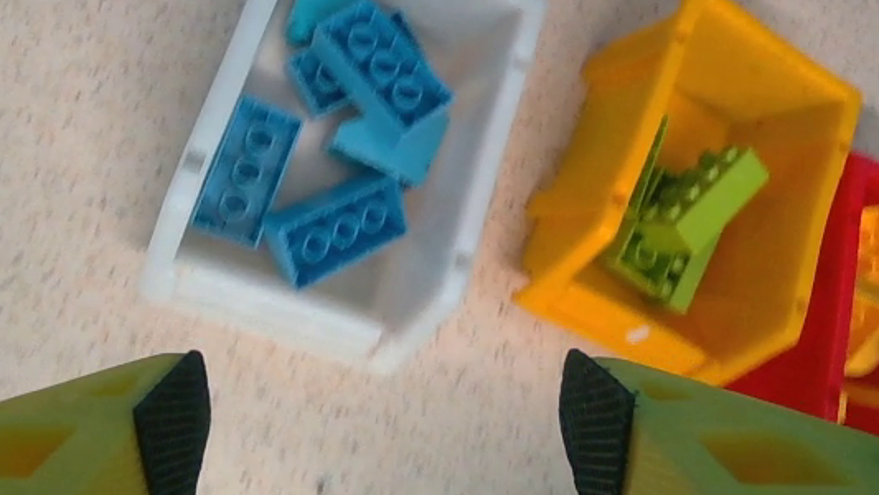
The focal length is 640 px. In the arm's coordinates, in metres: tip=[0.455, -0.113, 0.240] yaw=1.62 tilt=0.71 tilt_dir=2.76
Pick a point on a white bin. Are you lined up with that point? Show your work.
White bin: at (203, 269)
Going straight down, the gripper lands at: (242, 302)
Error right in the image ≈ -0.016 m
Error up in the image ≈ 0.013 m
Image right, in the arm's axes = (cos(yaw), sin(yaw)) = (cos(1.62), sin(1.62)) = (-0.049, 0.999)
Image up, in the arm's axes = (-sin(yaw), cos(yaw)) = (-0.999, -0.049)
Move = error right × image right + error up × image up = -0.016 × (-0.049, 0.999) + 0.013 × (-0.999, -0.049) = (-0.012, -0.017) m
New position = tip + move = (0.455, -0.113) + (-0.012, -0.017) = (0.443, -0.130) m
Distance to move = √((-0.012)² + (-0.017)²) = 0.021 m
Lined up (within 0.02 m)? 0.021 ≥ 0.02, so no
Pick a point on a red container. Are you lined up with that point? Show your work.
Red container: at (800, 380)
Going straight down, the gripper lands at: (242, 302)
Error right in the image ≈ 0.273 m
Error up in the image ≈ -0.043 m
Image right, in the arm's axes = (cos(yaw), sin(yaw)) = (cos(1.62), sin(1.62)) = (-0.049, 0.999)
Image up, in the arm's axes = (-sin(yaw), cos(yaw)) = (-0.999, -0.049)
Move = error right × image right + error up × image up = 0.273 × (-0.049, 0.999) + (-0.043) × (-0.999, -0.049) = (0.030, 0.275) m
New position = tip + move = (0.455, -0.113) + (0.030, 0.275) = (0.485, 0.162) m
Distance to move = √(0.030² + 0.275²) = 0.277 m
Lined up (within 0.02 m)? 0.277 ≥ 0.02, so no
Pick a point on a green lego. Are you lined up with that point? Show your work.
Green lego: at (691, 210)
Going straight down, the gripper lands at: (242, 302)
Error right in the image ≈ 0.218 m
Error up in the image ≈ 0.041 m
Image right, in the arm's axes = (cos(yaw), sin(yaw)) = (cos(1.62), sin(1.62)) = (-0.049, 0.999)
Image up, in the arm's axes = (-sin(yaw), cos(yaw)) = (-0.999, -0.049)
Move = error right × image right + error up × image up = 0.218 × (-0.049, 0.999) + 0.041 × (-0.999, -0.049) = (-0.052, 0.216) m
New position = tip + move = (0.455, -0.113) + (-0.052, 0.216) = (0.403, 0.103) m
Distance to move = √((-0.052)² + 0.216²) = 0.222 m
Lined up (within 0.02 m)? 0.222 ≥ 0.02, so no
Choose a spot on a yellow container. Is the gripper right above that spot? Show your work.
Yellow container: at (728, 83)
Going straight down, the gripper lands at: (242, 302)
Error right in the image ≈ 0.268 m
Error up in the image ≈ 0.115 m
Image right, in the arm's axes = (cos(yaw), sin(yaw)) = (cos(1.62), sin(1.62)) = (-0.049, 0.999)
Image up, in the arm's axes = (-sin(yaw), cos(yaw)) = (-0.999, -0.049)
Move = error right × image right + error up × image up = 0.268 × (-0.049, 0.999) + 0.115 × (-0.999, -0.049) = (-0.128, 0.262) m
New position = tip + move = (0.455, -0.113) + (-0.128, 0.262) = (0.327, 0.149) m
Distance to move = √((-0.128)² + 0.262²) = 0.292 m
Lined up (within 0.02 m)? 0.292 ≥ 0.02, so no
